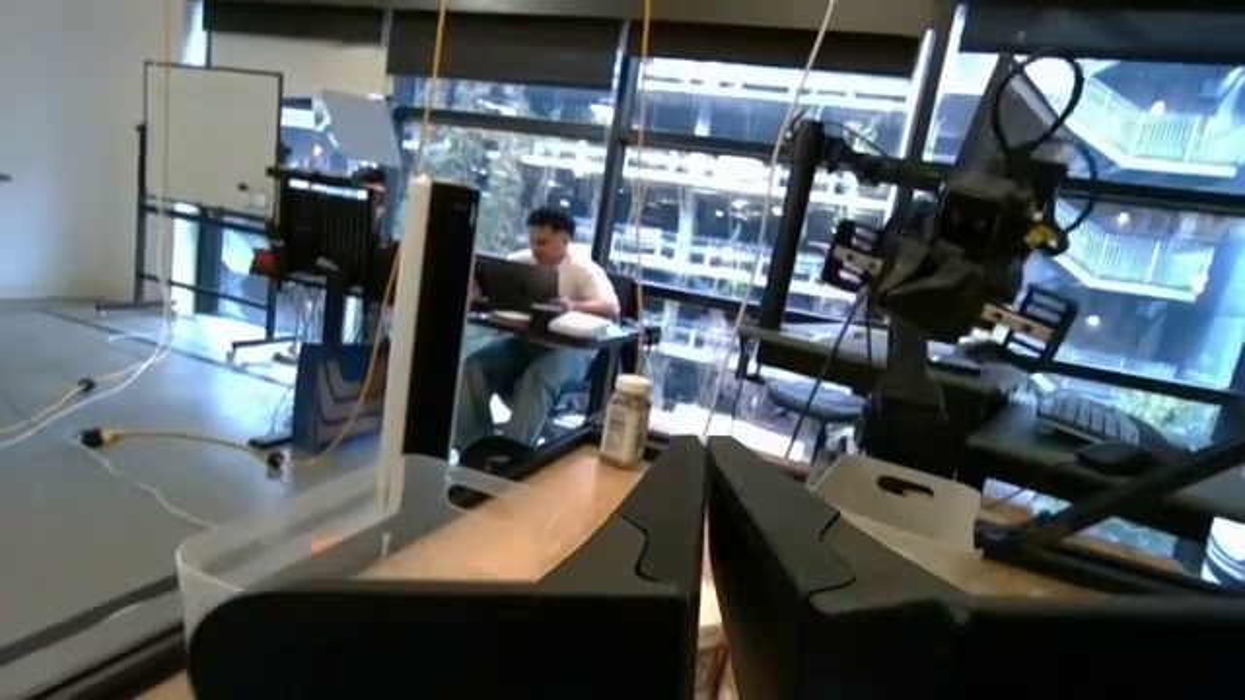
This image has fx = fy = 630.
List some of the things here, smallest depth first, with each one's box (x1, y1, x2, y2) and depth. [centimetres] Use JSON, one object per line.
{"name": "white plastic container", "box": [175, 457, 558, 640], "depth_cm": 33.1}
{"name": "clear plastic bin", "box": [177, 457, 558, 640], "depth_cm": 50.7}
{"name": "white plastic container", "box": [599, 373, 652, 469], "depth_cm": 75.5}
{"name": "black computer mouse", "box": [1076, 441, 1159, 478], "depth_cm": 85.1}
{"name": "black keyboard", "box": [1037, 391, 1140, 445], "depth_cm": 106.6}
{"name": "black laptop", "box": [475, 255, 558, 313], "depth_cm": 256.7}
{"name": "blue box", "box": [292, 342, 389, 453], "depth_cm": 288.3}
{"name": "whiteboard", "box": [144, 62, 282, 218], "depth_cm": 345.4}
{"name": "whiteboard", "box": [208, 31, 387, 99], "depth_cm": 395.7}

